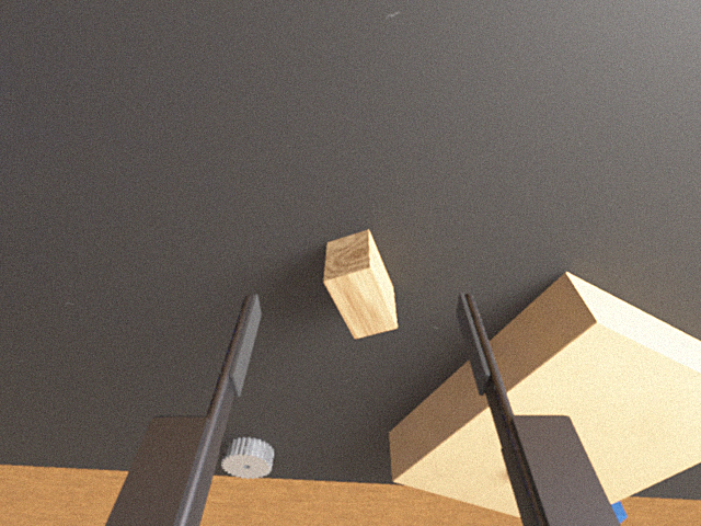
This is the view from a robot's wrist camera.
The Euclidean distance from the gear seen at (248, 458) to the block seen at (359, 285) measures 11.4 in.
From the viewpoint of this photo, the box seen at (576, 374) is 11.9 in away.
The distance from the camera to the spot at (566, 223) is 11.3 in.
The z-distance from the camera to the block seen at (359, 285) is 10.4 in.
The gear seen at (248, 458) is at a depth of 17.5 in.
The spot at (278, 475) and the box seen at (576, 374) sit about 14.5 in from each other.
From the viewpoint of this photo, the spot at (222, 297) is 13.0 in away.
